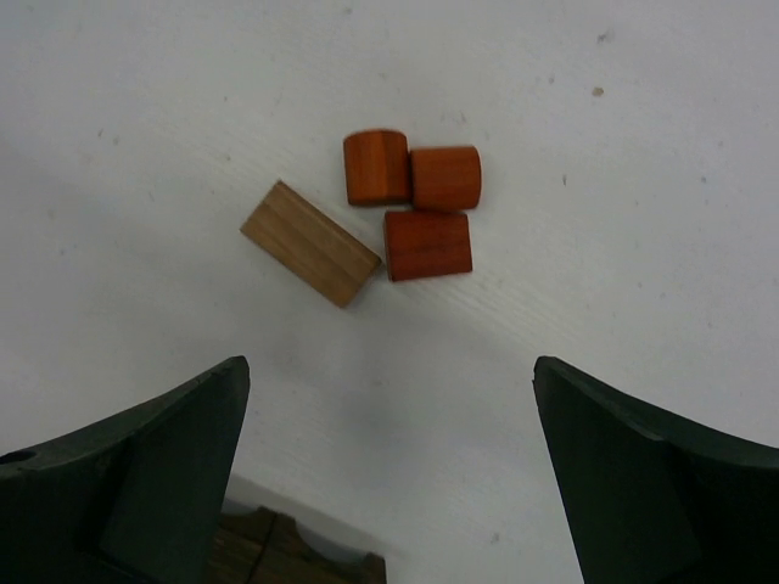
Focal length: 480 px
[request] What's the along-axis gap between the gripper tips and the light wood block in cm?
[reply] 7.4 cm or so.
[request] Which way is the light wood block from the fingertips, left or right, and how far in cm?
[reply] Estimate: 3.9 cm to the left.
